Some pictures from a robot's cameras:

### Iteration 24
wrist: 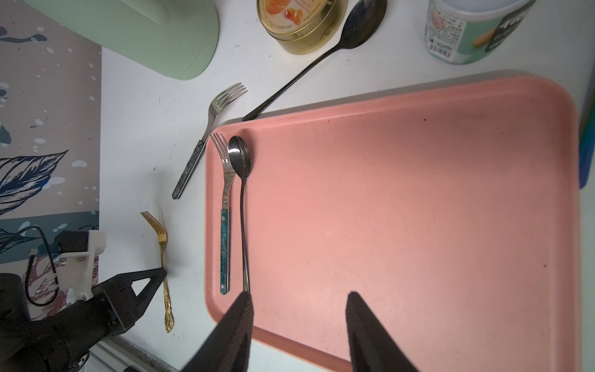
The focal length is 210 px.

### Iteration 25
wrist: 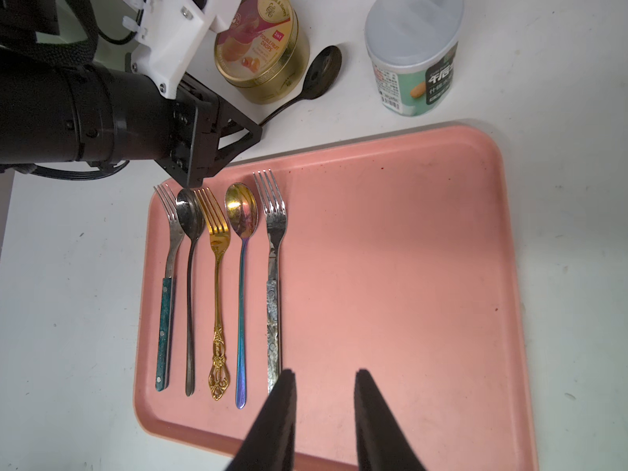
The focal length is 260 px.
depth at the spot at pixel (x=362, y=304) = 23.6cm
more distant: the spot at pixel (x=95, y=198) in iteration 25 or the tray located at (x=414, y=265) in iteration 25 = the spot at pixel (x=95, y=198) in iteration 25
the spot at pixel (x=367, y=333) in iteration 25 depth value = 23.2cm
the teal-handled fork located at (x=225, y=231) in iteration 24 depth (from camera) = 30.0cm
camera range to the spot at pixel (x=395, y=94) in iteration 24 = 20.6cm
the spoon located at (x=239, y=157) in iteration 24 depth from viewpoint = 28.3cm
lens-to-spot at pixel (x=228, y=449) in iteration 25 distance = 26.1cm
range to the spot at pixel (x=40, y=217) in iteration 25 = 45.0cm
